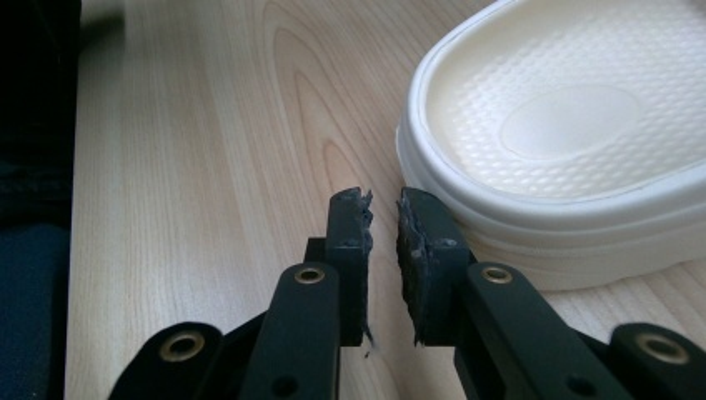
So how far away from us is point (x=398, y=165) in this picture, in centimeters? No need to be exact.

15 cm

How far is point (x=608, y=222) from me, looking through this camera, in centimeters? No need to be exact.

8 cm

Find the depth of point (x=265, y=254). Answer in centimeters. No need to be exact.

14 cm

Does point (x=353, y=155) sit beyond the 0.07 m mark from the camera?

yes

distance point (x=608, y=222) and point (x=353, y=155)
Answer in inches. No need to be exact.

4 in

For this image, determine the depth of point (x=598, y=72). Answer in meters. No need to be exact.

0.14 m

